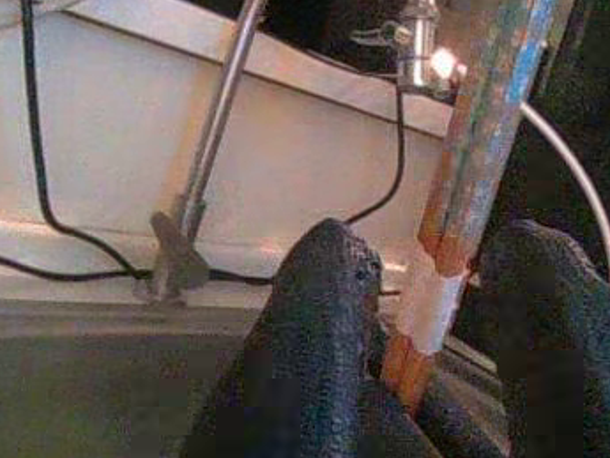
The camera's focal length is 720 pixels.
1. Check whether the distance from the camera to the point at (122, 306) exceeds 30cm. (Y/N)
Y
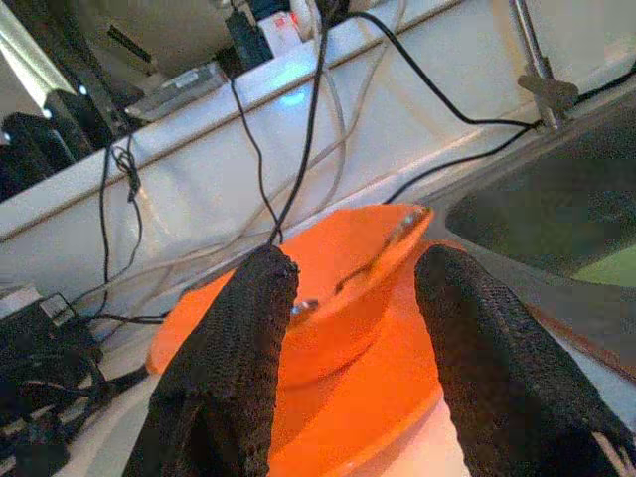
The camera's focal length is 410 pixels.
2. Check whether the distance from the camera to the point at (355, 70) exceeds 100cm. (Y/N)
N
